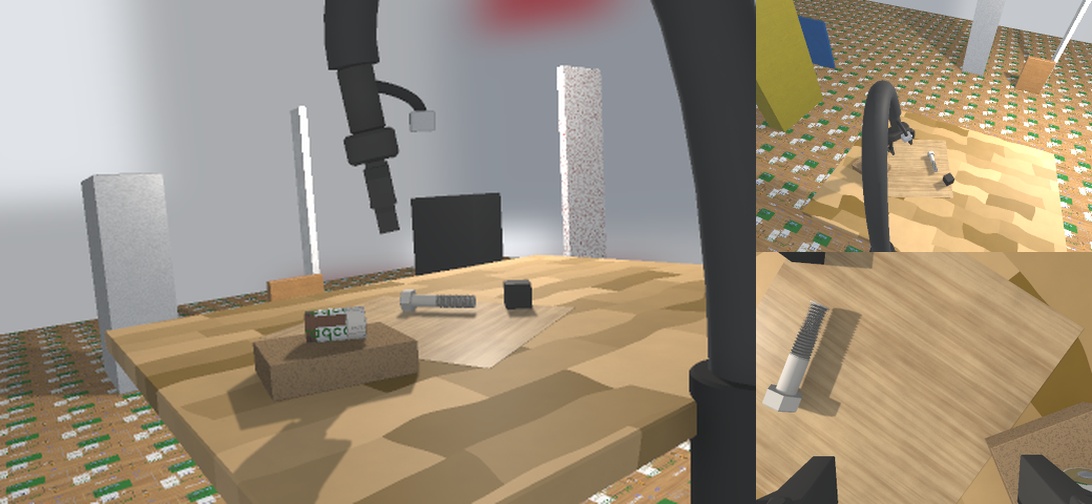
[request] Out of the box near (1062,444) and point (975,420), which is closer in?
[reply] The box near (1062,444), it seems.
[request] I'd like the distance from the camera to point (867,321). (Unit: mm)
[reply] Roughly 253 millimeters from the viewpoint.
[request] Work out how far the bolt near (796,364) is from the camera's viewpoint. (Unit: mm)
[reply] Around 235 millimeters.
[request] Distance from the bolt near (796,364) to point (1003,491)? (Unit: mm)
[reply] Around 242 millimeters, point to point.
